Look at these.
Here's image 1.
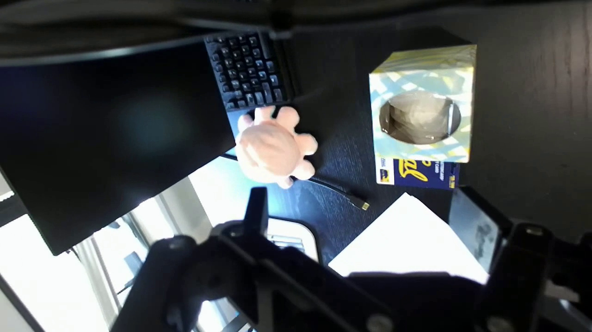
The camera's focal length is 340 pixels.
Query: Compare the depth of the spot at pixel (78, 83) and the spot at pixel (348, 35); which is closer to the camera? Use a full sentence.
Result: Looking at the spot at pixel (78, 83) and the spot at pixel (348, 35), the camera sits closer to the spot at pixel (78, 83).
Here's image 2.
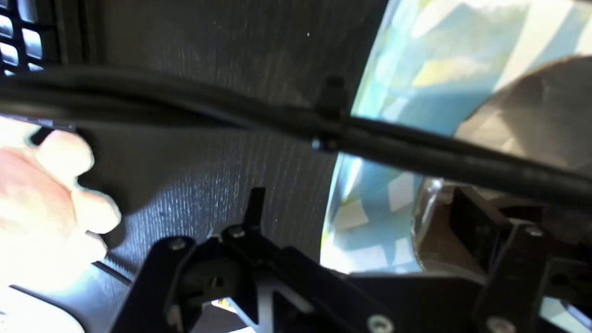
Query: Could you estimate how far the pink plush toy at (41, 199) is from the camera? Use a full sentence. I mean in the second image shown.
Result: Seen from the camera, the pink plush toy at (41, 199) lies at a depth of 0.277 meters.
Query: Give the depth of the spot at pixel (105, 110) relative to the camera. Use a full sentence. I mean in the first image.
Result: The scene depth at the spot at pixel (105, 110) is 0.416 meters.
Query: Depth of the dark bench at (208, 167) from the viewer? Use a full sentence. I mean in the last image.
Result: From where the picture was taken, the dark bench at (208, 167) is about 0.290 meters away.
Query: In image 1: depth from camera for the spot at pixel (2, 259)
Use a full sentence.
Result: The spot at pixel (2, 259) sits 1.149 meters from the camera.
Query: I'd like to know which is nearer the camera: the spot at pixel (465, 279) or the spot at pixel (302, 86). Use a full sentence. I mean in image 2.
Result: Between the spot at pixel (465, 279) and the spot at pixel (302, 86), the one more in the foreground is the spot at pixel (465, 279).
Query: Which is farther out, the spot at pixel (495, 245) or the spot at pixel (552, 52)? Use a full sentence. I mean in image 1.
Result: Of the spot at pixel (495, 245) and the spot at pixel (552, 52), the one farther from the camera is the spot at pixel (552, 52).
